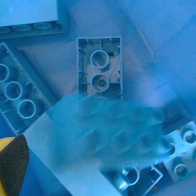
How big is the gap between the gripper tips and the blurred light blue brick located at (103, 129) in cm? Round it. Leave out the unit. 2
